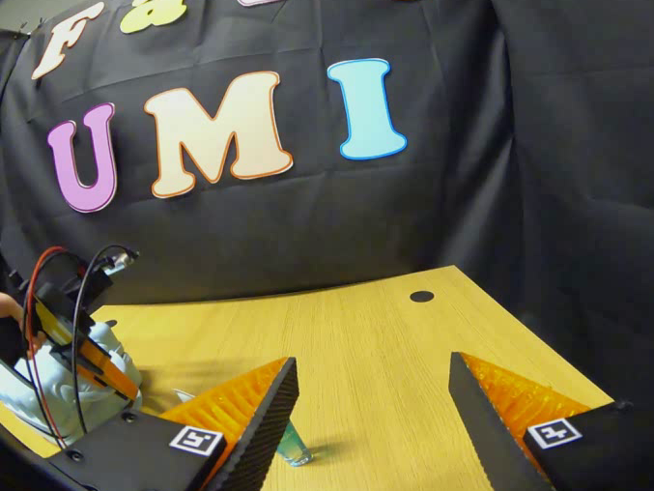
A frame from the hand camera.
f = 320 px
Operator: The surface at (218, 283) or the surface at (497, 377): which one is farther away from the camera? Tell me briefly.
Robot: Looks like the surface at (218, 283).
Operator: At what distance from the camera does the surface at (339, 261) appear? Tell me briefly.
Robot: Somewhere near 0.802 m.
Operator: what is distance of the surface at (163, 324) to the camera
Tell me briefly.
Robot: Estimated at 0.709 m.
